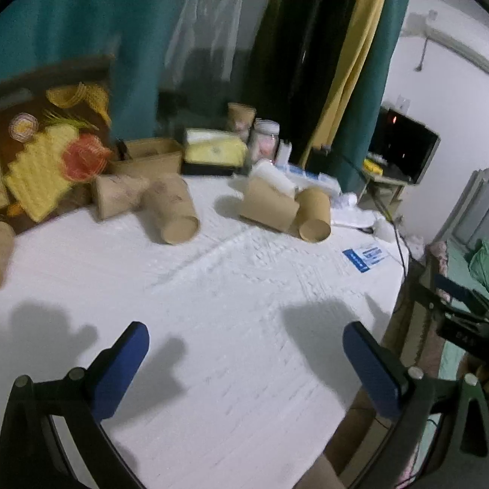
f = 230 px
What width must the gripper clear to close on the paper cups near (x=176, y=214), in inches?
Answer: Around 2.3 inches.
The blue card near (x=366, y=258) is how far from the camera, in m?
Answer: Around 0.396 meters.
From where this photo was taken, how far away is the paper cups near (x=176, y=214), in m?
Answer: Around 0.287 meters.
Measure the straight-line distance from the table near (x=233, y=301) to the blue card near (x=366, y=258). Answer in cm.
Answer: Around 27.9 centimeters.
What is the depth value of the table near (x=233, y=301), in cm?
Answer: Around 27.3 centimeters.
